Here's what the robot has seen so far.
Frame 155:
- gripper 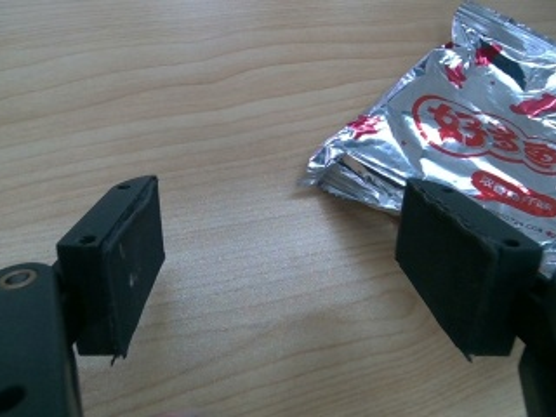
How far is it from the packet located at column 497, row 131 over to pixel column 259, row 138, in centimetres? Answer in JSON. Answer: {"value_cm": 10.9}
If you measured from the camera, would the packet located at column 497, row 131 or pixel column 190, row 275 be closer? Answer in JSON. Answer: {"value": "pixel column 190, row 275"}
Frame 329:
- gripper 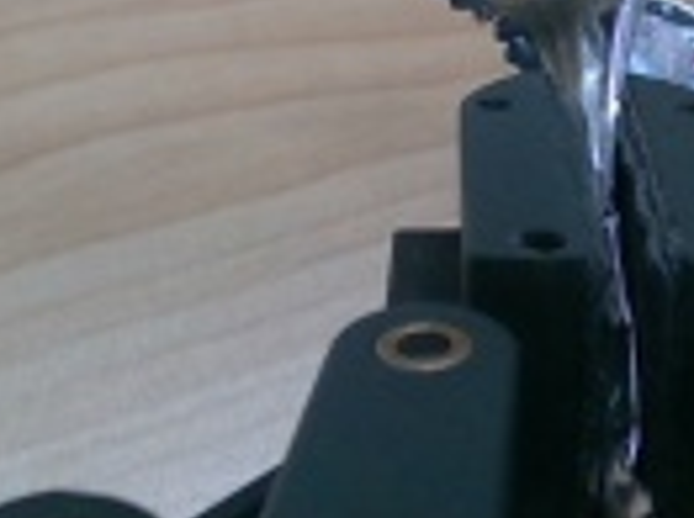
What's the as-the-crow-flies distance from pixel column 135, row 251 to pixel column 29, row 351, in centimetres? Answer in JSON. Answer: {"value_cm": 2.2}
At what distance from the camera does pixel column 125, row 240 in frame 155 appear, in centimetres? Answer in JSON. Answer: {"value_cm": 7.6}
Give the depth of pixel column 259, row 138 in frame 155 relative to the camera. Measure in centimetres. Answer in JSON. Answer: {"value_cm": 15.7}
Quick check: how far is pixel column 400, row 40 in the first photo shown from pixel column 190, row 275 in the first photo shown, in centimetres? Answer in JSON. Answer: {"value_cm": 16.9}
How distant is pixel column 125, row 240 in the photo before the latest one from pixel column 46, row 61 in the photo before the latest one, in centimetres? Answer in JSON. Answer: {"value_cm": 12.6}
